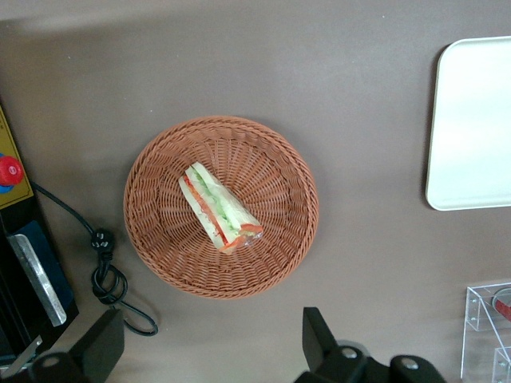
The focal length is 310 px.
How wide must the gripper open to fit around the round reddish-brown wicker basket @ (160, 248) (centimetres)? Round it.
30 cm
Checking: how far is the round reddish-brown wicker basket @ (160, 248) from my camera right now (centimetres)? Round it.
51 cm
